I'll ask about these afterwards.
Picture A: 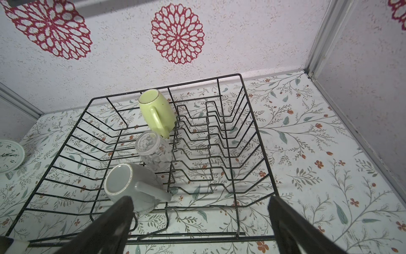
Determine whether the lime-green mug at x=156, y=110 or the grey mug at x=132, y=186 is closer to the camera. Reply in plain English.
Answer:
That's the grey mug.
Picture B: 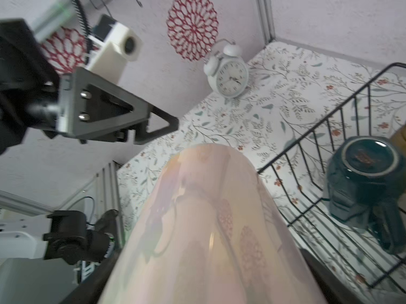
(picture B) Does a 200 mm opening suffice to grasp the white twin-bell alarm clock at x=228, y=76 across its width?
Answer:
yes
